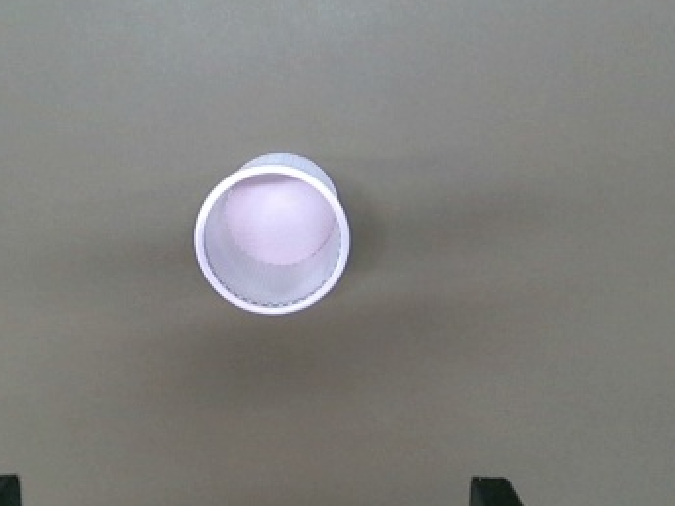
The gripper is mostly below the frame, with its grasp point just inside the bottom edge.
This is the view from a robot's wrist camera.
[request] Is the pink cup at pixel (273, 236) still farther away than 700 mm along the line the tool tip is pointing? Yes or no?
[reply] No
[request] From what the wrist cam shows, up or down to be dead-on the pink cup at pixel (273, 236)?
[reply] up
